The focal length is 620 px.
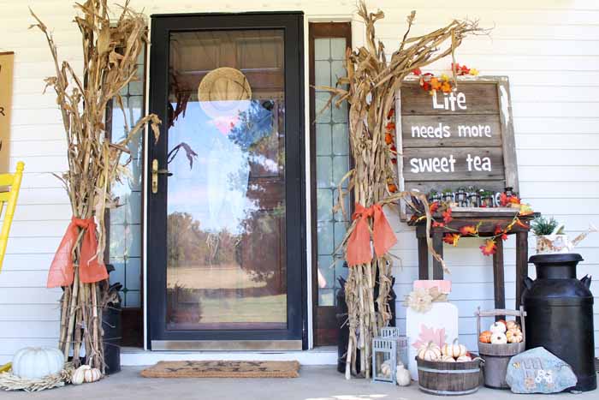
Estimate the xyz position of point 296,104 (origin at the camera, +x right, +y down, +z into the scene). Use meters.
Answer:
(-0.02, -0.65, 4.21)

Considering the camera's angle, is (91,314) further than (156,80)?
No

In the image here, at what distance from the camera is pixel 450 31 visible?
140 inches

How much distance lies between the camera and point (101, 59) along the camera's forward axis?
375 cm

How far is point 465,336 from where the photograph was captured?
13.4ft

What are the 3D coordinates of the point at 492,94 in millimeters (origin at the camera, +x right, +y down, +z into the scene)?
(1321, -720, 4246)

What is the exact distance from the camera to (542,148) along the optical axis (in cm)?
424

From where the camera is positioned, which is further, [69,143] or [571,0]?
[571,0]

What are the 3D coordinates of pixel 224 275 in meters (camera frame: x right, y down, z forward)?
(-0.50, 0.51, 4.18)

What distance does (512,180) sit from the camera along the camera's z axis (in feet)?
13.4

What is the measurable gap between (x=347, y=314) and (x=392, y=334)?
28 cm

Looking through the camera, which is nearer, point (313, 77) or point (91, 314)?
point (91, 314)

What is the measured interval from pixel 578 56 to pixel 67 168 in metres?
3.63

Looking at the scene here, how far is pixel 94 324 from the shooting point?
3.59 metres

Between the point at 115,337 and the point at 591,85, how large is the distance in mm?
3581

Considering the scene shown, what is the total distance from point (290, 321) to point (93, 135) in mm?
1687

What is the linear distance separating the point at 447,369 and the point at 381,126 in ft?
4.78

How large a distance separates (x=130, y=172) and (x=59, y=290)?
924 millimetres

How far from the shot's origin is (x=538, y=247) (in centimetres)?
345

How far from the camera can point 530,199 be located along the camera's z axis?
418 centimetres

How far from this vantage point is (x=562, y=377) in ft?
10.3
